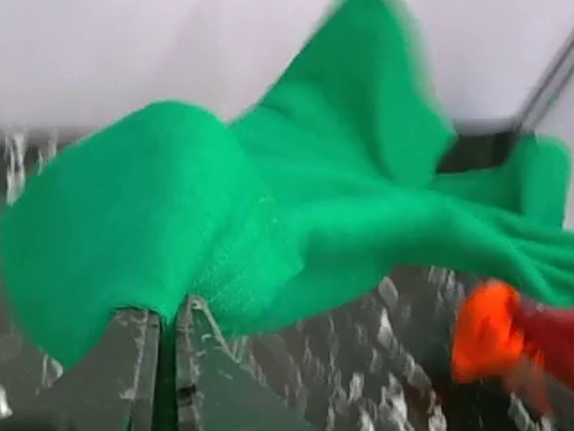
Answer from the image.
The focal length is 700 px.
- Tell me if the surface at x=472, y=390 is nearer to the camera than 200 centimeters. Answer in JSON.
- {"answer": true}
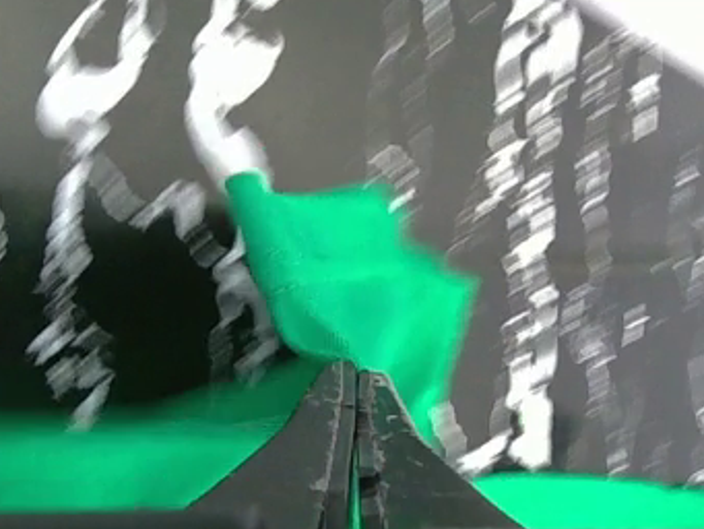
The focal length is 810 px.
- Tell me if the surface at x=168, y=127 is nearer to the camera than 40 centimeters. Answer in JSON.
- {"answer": true}
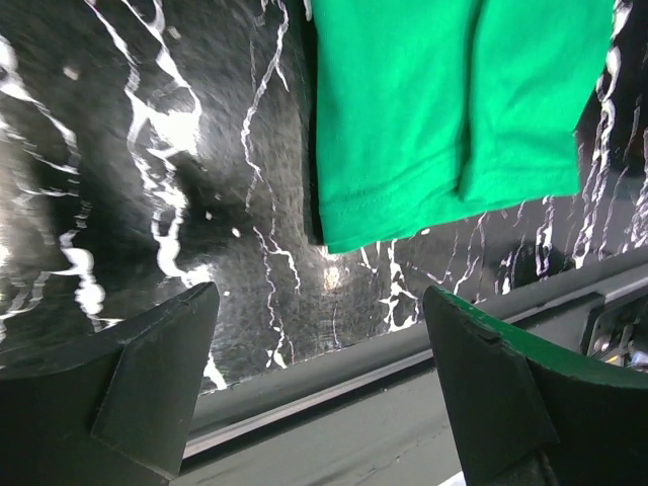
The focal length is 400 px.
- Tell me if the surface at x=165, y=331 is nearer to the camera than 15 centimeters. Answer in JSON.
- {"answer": true}
